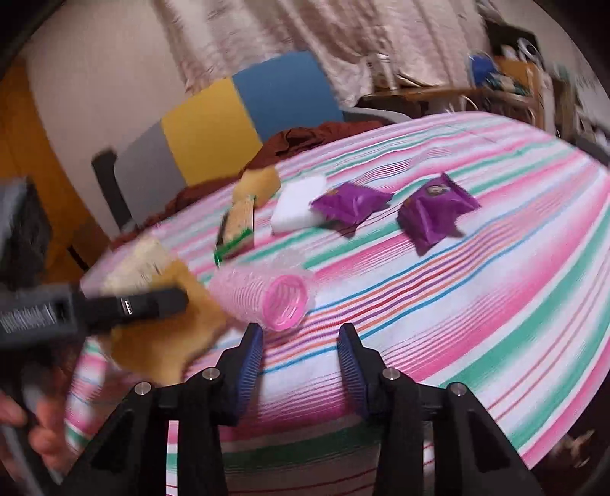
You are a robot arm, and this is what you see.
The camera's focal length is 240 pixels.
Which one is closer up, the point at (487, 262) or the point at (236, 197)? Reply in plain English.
Between the point at (487, 262) and the point at (236, 197), the one more in the foreground is the point at (487, 262).
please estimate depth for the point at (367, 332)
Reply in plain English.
The estimated depth of the point at (367, 332) from the camera is 13.0 cm.
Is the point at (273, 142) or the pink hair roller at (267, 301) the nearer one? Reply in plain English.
Looking at the point at (273, 142) and the pink hair roller at (267, 301), the camera sits closer to the pink hair roller at (267, 301).
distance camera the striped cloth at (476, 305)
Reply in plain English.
The striped cloth at (476, 305) appears at a camera distance of 11.0 cm.
